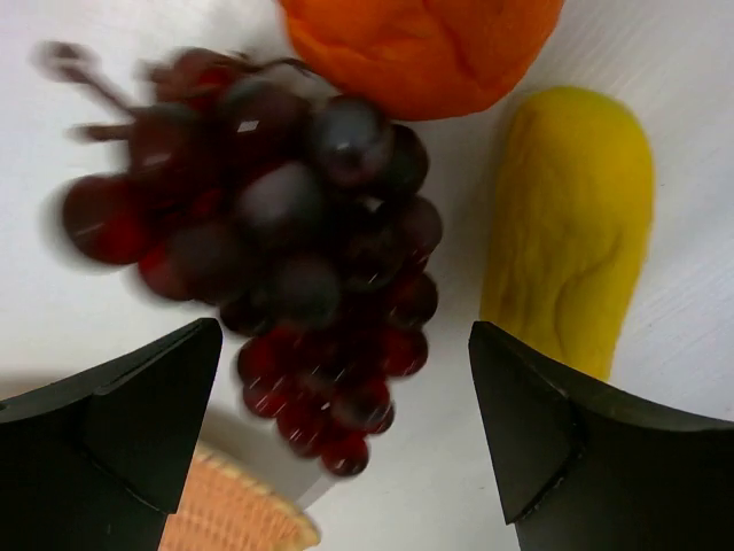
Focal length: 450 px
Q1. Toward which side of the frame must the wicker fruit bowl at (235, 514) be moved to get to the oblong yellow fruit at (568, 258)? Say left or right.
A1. Right.

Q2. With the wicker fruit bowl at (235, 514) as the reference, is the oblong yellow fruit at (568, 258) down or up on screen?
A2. Up.

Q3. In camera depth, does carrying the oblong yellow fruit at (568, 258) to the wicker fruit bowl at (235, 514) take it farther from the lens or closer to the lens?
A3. Farther.

